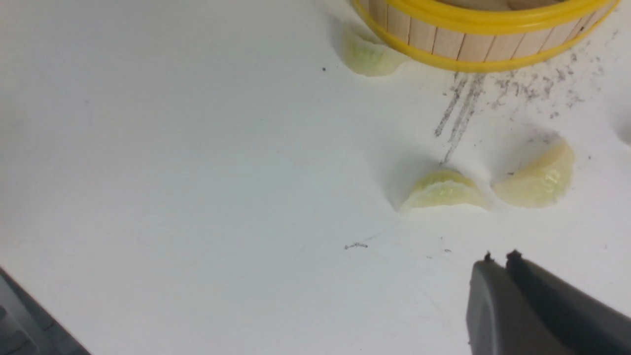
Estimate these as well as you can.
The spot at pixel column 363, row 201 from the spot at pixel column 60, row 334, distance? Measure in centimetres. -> approximately 24.8 cm
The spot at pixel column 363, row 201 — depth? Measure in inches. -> approximately 12.9 in
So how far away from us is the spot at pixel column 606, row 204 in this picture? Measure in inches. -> approximately 12.0 in
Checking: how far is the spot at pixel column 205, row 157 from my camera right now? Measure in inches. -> approximately 13.8 in
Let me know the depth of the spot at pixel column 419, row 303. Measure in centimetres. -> approximately 30.6 cm
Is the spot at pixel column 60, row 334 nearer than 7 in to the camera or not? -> nope
